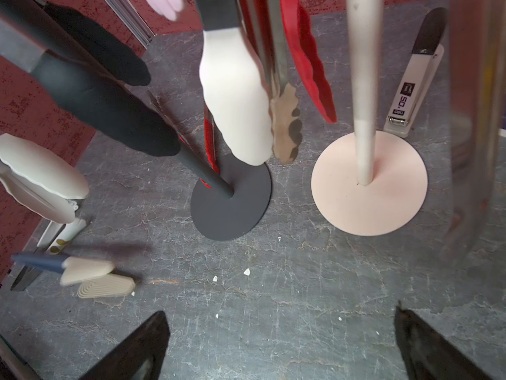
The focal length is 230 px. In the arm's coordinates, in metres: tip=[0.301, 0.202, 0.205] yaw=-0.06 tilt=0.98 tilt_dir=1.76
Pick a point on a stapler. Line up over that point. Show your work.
Stapler: at (416, 79)
Where the gripper would land: (341, 324)
Offset right in the image ≈ 0.125 m
Offset up in the image ≈ 0.251 m
Image right, in the arm's axes = (cos(yaw), sin(yaw)) = (cos(-0.06), sin(-0.06)) = (0.998, -0.060)
Image up, in the arm's axes = (-sin(yaw), cos(yaw)) = (0.060, 0.998)
Move = offset right * image right + offset up * image up = 0.125 * (0.998, -0.060) + 0.251 * (0.060, 0.998) = (0.140, 0.243) m
New position = tip + move = (0.301, 0.202) + (0.140, 0.243) = (0.441, 0.445) m
Distance to move = sqrt(0.140^2 + 0.243^2) = 0.280 m
Lined up before moving (within 0.02 m)? 0.280 >= 0.02, so no
